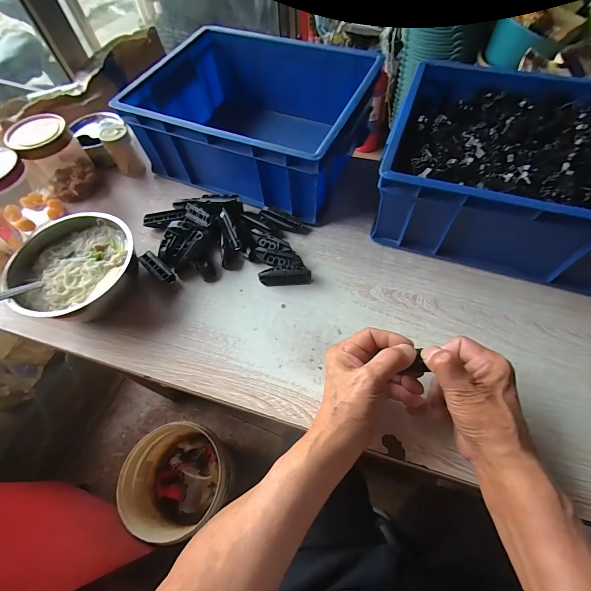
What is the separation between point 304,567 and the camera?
1.288 feet

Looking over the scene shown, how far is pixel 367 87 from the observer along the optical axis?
0.435 m

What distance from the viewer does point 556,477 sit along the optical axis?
31.9 centimetres

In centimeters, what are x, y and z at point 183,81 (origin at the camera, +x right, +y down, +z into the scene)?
(-19.7, -37.6, 55.0)

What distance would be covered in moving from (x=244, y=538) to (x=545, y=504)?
24.2 centimetres

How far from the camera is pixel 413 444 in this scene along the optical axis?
13.24 inches

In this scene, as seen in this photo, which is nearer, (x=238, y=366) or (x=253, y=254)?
(x=238, y=366)

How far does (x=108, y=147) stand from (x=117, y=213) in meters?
0.109

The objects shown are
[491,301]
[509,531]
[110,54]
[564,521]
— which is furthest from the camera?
[110,54]

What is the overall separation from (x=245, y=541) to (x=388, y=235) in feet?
1.285

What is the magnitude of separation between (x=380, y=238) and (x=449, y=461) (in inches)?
11.53

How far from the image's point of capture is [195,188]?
0.546m

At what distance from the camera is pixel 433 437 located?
338 mm

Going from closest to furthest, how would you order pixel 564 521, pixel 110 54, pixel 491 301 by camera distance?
pixel 564 521
pixel 491 301
pixel 110 54

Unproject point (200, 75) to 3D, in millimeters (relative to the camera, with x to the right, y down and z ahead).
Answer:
(-175, -405, 574)

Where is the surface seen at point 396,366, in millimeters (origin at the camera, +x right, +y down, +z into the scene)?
(93, 66, 289)

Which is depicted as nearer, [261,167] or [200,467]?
[261,167]

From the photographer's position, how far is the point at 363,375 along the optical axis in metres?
0.282

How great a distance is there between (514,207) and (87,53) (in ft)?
2.982

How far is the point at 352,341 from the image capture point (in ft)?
1.059

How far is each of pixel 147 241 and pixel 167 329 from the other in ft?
0.543

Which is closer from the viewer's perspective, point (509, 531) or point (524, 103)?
point (509, 531)

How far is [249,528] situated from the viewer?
0.903ft
